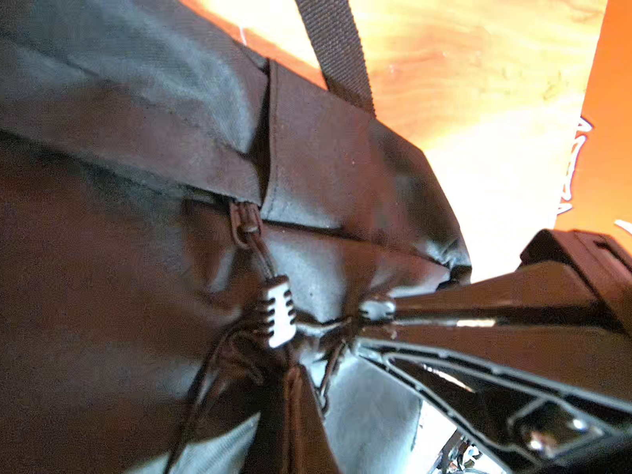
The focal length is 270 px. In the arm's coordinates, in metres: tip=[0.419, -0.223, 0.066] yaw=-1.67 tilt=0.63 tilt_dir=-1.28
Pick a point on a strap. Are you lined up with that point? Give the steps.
Strap: pixel (344, 60)
Where the gripper would land if lowered vertically: (223, 313)
Error right in the image ≈ 0.067 m
Error up in the image ≈ 0.118 m
Image right, in the arm's axes = (cos(yaw), sin(yaw)) = (cos(-1.67), sin(-1.67)) = (-0.099, -0.995)
Image up, in the arm's axes = (-sin(yaw), cos(yaw)) = (0.995, -0.099)
Move = error right × image right + error up × image up = 0.067 × (-0.099, -0.995) + 0.118 × (0.995, -0.099) = (0.111, -0.078) m
New position = tip + move = (0.419, -0.223) + (0.111, -0.078) = (0.530, -0.301) m
Distance to move = √(0.111² + (-0.078)²) = 0.136 m
Lined up (within 0.02 m)? 0.136 ≥ 0.02, so no
